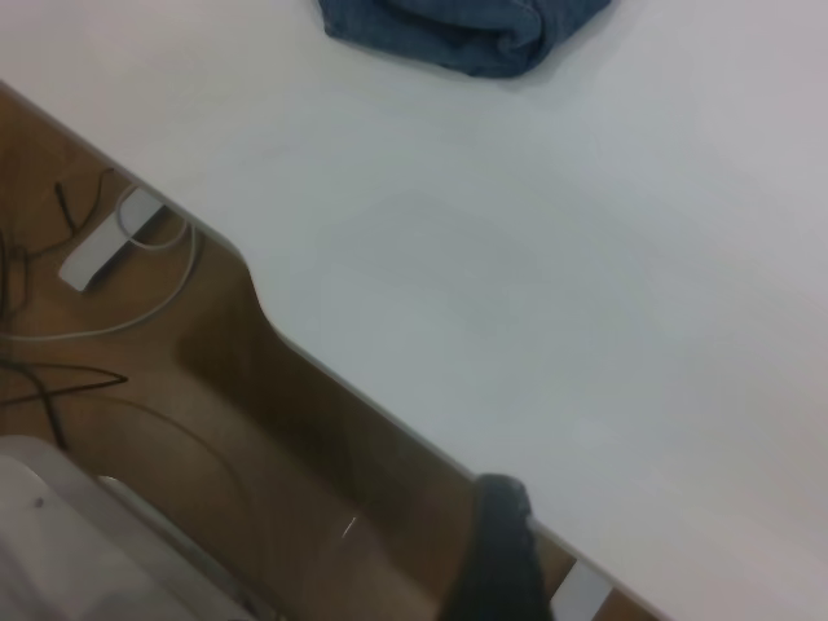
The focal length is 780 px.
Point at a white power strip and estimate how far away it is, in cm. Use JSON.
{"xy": [111, 246], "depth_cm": 168.1}
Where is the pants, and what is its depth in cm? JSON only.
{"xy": [465, 32], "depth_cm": 47.1}
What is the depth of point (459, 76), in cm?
46.9
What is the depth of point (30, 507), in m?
0.779
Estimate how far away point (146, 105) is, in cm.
48.1
